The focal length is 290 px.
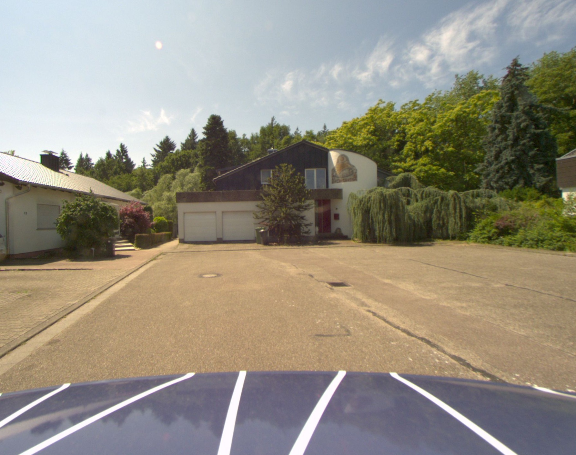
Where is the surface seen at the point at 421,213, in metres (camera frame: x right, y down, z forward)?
(8.09, -0.85, 19.96)

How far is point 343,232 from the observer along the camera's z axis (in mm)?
21887

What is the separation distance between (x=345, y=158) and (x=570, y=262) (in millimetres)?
13042

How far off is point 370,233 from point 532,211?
7739mm

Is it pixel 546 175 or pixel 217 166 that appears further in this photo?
pixel 217 166

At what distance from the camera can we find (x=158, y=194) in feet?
205

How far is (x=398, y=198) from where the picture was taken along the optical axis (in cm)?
1712

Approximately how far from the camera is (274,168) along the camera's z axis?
22201 millimetres

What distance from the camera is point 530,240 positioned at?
14.6 m

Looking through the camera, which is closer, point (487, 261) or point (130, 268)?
point (130, 268)

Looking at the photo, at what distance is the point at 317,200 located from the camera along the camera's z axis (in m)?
21.0

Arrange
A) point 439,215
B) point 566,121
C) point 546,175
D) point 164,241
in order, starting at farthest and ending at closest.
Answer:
point 566,121
point 546,175
point 164,241
point 439,215

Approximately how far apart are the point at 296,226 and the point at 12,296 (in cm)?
1496

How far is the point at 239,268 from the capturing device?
10.5 meters

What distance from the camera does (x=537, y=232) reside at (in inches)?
550

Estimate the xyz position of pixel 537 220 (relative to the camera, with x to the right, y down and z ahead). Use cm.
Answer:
(1174, -37, 1620)

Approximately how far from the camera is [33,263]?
11.4 m

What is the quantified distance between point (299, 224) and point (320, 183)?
5681 millimetres

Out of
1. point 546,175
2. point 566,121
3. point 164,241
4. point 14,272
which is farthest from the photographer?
point 566,121

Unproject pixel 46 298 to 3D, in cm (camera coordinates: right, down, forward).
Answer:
(-568, 168, 611)

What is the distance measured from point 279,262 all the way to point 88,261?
343 inches

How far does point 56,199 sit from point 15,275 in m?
7.56

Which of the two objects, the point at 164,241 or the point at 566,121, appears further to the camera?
the point at 566,121
